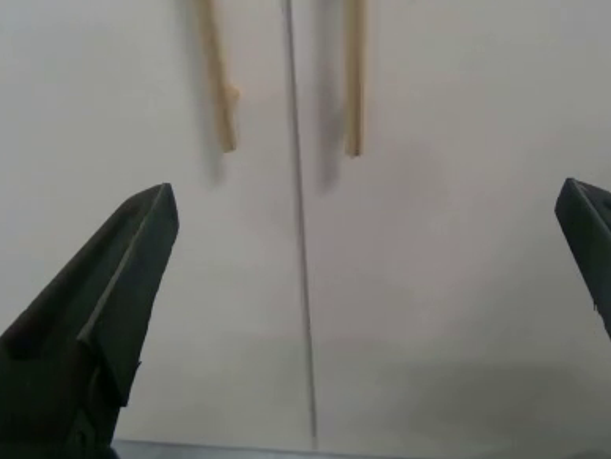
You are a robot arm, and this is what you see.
Estimate depth: the surface at [561, 52]. Use a full sentence.
The distance from the camera to the surface at [561, 52] is 11.2 inches.
Compare the depth of the surface at [208, 65] and the surface at [274, 259]; which is closer to the camera? Use a full sentence.
Between the surface at [208, 65] and the surface at [274, 259], the one that comes first in depth is the surface at [208, 65].
Between the surface at [580, 90] and the surface at [274, 259], what's the distance? Use a full sentence.
The vector from the surface at [580, 90] to the surface at [274, 259] has a length of 9.9 inches.
